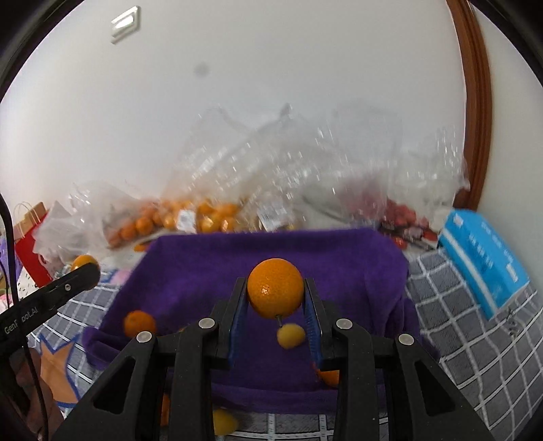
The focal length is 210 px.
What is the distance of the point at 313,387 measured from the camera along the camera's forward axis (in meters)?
0.140

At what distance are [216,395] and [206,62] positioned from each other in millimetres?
477

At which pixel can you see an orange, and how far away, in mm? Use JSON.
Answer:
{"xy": [275, 292], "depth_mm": 100}

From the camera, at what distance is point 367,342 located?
0.064m

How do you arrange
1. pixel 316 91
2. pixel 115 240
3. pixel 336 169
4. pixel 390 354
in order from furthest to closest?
1. pixel 115 240
2. pixel 316 91
3. pixel 336 169
4. pixel 390 354

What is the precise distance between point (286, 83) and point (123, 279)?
1.444ft

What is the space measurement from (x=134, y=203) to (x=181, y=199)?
10.2cm

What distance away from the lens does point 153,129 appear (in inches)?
13.93

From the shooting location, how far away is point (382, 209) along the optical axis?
10.94 inches

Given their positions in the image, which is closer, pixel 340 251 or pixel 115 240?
pixel 340 251

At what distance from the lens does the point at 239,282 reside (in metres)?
0.110

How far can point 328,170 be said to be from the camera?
26.0 cm

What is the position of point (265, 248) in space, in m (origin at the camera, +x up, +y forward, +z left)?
(-0.024, 0.286, 0.014)

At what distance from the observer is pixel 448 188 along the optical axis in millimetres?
306

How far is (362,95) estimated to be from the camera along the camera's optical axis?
0.311 metres

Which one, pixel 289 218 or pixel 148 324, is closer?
pixel 148 324

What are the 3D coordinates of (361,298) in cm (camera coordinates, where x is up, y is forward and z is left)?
(-7.6, 21.2, -9.6)

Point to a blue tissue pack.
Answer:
(482,261)

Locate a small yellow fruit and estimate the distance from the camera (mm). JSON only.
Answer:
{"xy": [290, 335], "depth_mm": 171}

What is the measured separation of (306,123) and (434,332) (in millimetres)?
371
